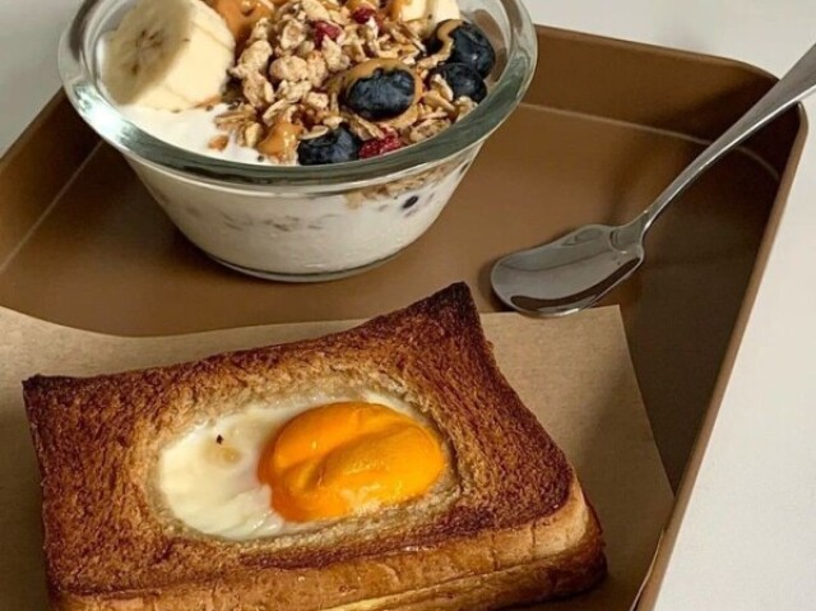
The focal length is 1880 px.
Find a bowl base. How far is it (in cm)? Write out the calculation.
Pixel: (302, 277)
Edges: (205, 254), (399, 251)
Size in pixels = √((399 - 205)² + (254 - 251)²) = 194 px
Real size ≈ 5.1 cm
Depth = focal length · real size / size in pixels = 1880 · 5.1 / 194 = 49.4 cm
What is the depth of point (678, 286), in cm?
49.5
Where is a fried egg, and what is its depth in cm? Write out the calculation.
Pixel: (297, 466)
Edges: (160, 486), (440, 443)
Size in pixels = √((440 - 160)² + (486 - 443)²) = 283 px
Real size ≈ 6.3 cm
Depth = focal length · real size / size in pixels = 1880 · 6.3 / 283 = 41.9 cm
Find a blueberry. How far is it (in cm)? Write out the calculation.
Pixel: (381, 93)
Edges: (344, 103), (415, 84)
Size in pixels = √((415 - 344)² + (103 - 84)²) = 73 px
Real size ≈ 1.8 cm
Depth = focal length · real size / size in pixels = 1880 · 1.8 / 73 = 46.4 cm
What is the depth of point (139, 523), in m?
0.413
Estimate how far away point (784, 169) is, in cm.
50.8
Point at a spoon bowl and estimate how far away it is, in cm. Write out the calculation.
Pixel: (565, 272)
Edges: (496, 292), (643, 249)
Size in pixels = √((643 - 496)² + (292 - 249)²) = 153 px
Real size ≈ 4.0 cm
Depth = focal length · real size / size in pixels = 1880 · 4.0 / 153 = 49.2 cm
